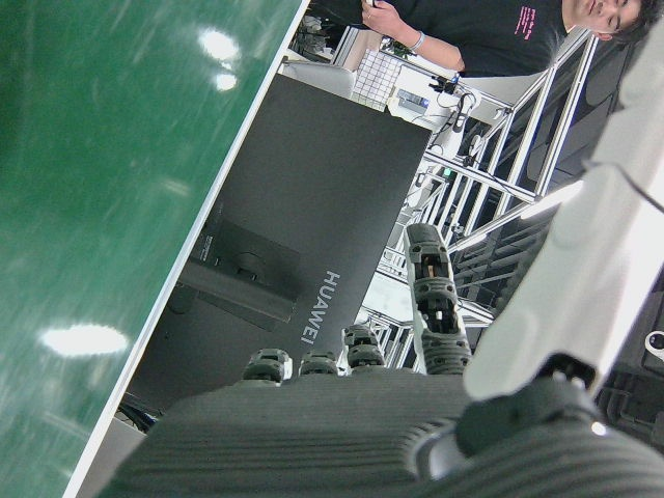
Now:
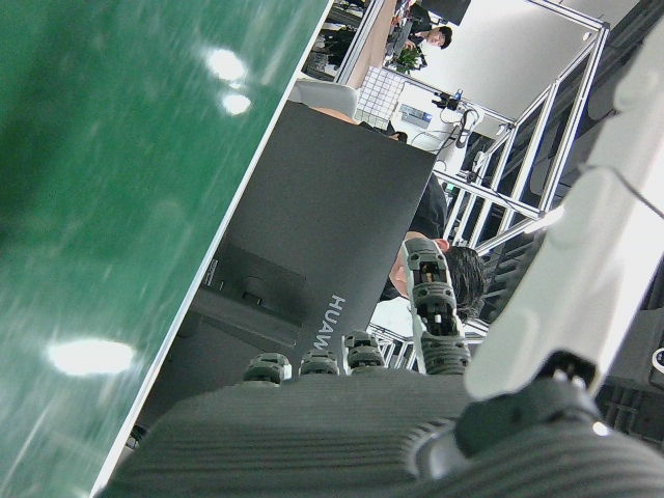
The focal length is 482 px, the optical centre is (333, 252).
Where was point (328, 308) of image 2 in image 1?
[323, 284]
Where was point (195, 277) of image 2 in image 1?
[186, 238]
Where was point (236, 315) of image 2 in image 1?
[230, 290]
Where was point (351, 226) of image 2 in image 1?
[345, 202]
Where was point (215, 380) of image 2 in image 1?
[210, 356]
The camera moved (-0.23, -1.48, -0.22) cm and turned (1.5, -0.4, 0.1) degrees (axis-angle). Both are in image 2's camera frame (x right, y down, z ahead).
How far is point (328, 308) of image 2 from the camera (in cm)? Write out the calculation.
Match in image 1: (323, 284)
Lens distortion: small
Corrected for the turn = (323, 284) rotated by (-1.5, 0.4, -0.1) degrees = (326, 297)
Parallax in y = 297 - 308 = -11 px
Pixels from centre = 297 - 252 = 45 px
Depth = (focal length * move down - pixels from centre * move ahead) / parallax = (482 * (-1.48) - 45 * (-0.22)) / (-11) = (-713.36 - (-9.9)) / (-11) = -703.46 / (-11) = 64.0 cm
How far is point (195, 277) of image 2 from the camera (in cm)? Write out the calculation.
Match in image 1: (186, 238)
Lens distortion: small
Corrected for the turn = (186, 238) rotated by (-1.5, 0.4, -0.1) degrees = (190, 251)
Parallax in y = 251 - 277 = -26 px
Pixels from centre = 251 - 252 = -1 px
Depth = (focal length * move down - pixels from centre * move ahead) / parallax = (482 * (-1.48) - (-1) * (-0.22)) / (-26) = (-713.36 - 0.22) / (-26) = -713.58 / (-26) = 27.4 cm
